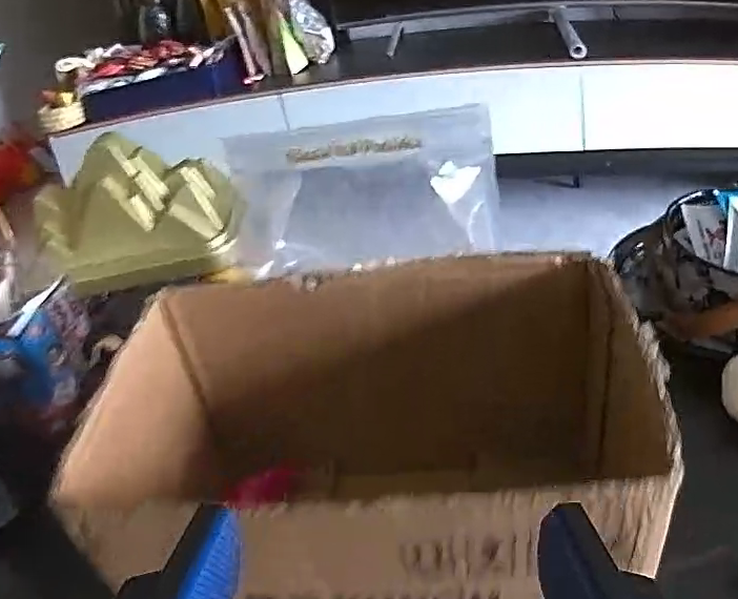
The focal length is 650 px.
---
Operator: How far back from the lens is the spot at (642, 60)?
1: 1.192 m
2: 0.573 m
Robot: 1
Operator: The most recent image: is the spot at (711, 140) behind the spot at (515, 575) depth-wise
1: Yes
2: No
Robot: 1
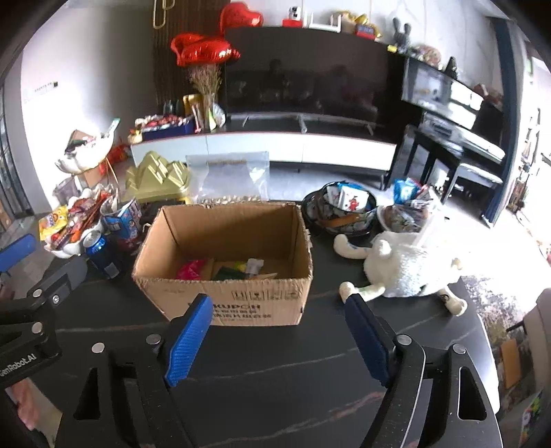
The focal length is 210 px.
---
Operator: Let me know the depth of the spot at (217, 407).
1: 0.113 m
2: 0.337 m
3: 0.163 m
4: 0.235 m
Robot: 4
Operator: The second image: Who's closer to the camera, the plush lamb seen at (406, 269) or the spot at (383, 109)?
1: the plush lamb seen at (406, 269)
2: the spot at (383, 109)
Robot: 1
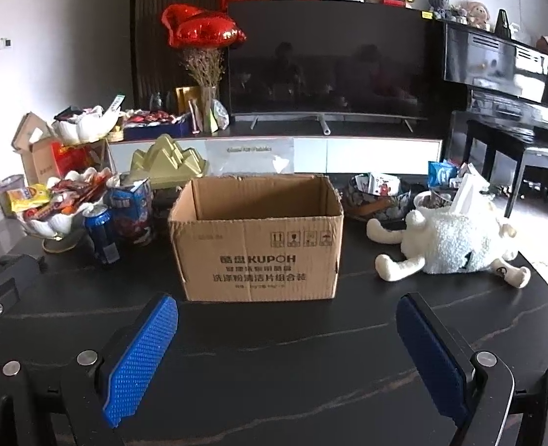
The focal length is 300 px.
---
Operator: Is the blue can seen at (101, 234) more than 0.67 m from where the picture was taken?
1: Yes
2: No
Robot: 2
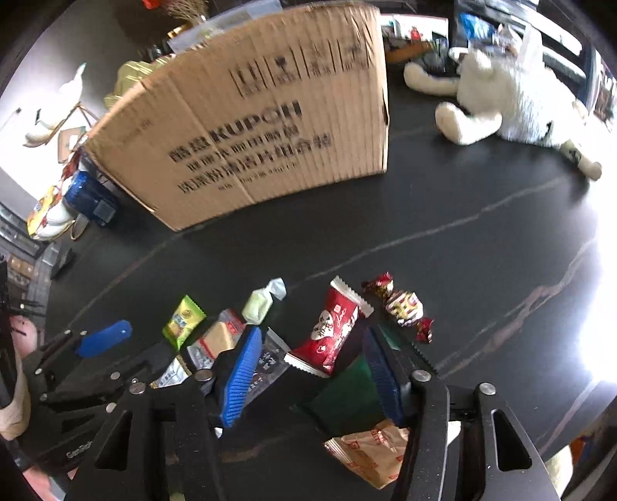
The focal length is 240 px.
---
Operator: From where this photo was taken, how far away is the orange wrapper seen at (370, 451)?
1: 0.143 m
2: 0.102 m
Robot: 2
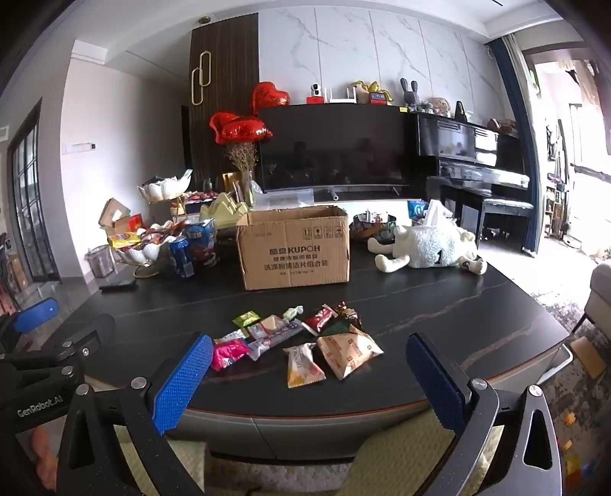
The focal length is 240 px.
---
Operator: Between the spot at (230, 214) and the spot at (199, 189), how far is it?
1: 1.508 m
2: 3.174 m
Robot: 1
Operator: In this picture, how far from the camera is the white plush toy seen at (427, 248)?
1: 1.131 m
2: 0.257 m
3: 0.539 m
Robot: 3
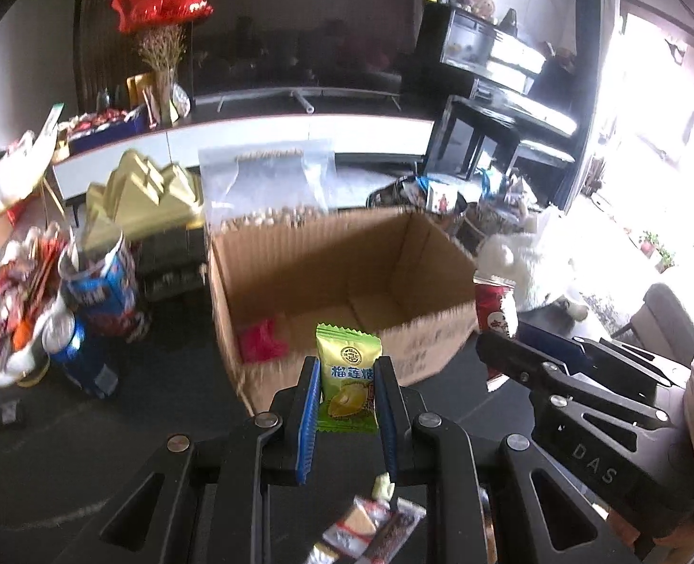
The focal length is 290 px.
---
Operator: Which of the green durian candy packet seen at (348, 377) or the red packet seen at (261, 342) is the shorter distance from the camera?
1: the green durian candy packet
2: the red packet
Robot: 1
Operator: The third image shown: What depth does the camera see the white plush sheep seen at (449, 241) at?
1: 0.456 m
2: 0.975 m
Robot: 1
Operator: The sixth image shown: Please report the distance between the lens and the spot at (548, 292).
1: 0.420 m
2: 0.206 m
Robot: 1
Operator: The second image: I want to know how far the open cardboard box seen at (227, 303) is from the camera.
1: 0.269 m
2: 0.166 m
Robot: 1
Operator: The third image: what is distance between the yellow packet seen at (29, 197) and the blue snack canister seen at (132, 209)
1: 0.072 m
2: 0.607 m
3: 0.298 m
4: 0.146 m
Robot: 3
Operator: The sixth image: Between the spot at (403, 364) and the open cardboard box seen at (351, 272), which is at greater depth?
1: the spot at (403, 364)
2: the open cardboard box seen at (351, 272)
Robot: 2
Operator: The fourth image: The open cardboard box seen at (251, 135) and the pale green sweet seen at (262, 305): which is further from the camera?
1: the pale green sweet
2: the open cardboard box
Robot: 1
